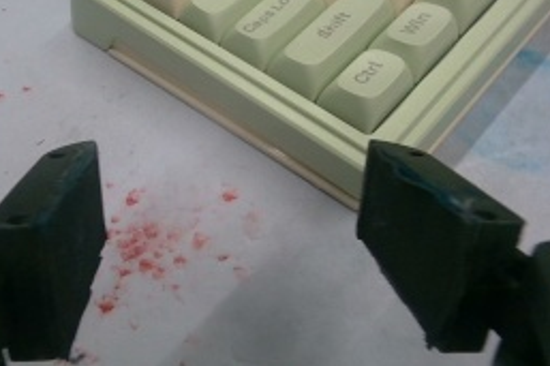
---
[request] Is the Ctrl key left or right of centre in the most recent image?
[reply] right
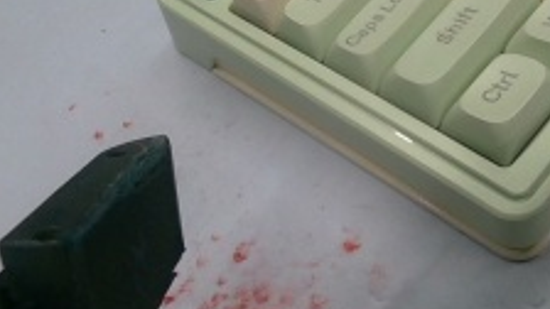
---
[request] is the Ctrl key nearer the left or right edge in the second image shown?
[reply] right
